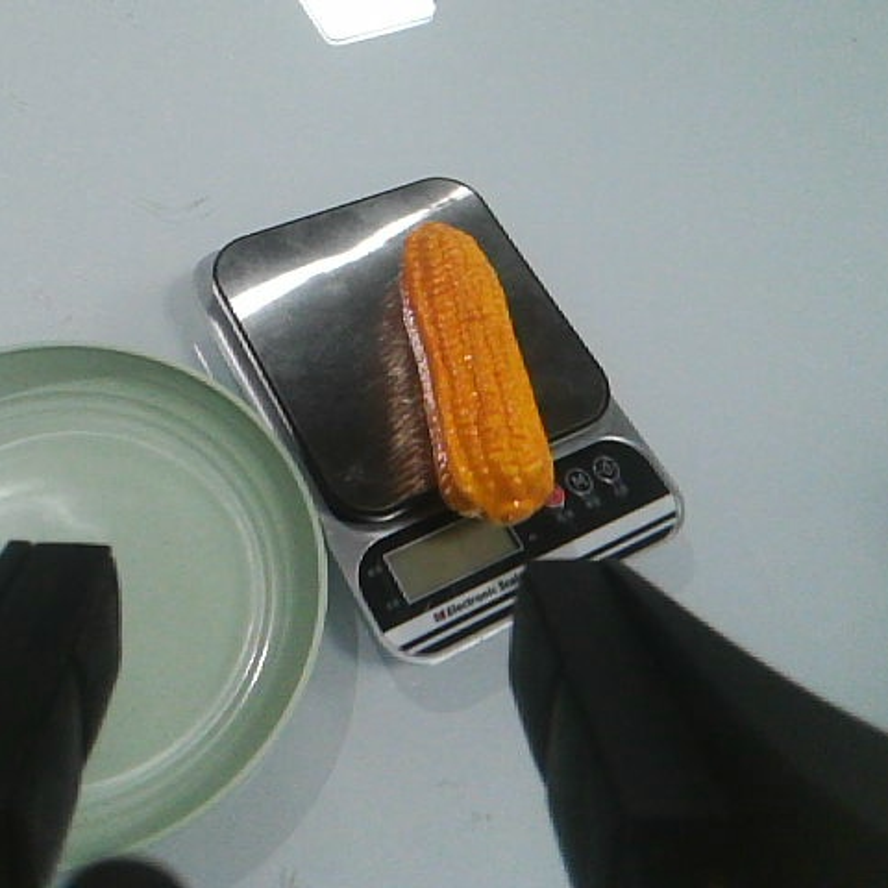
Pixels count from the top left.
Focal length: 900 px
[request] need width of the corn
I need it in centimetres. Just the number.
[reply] 3.8
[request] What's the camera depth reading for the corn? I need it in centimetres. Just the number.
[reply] 31.9
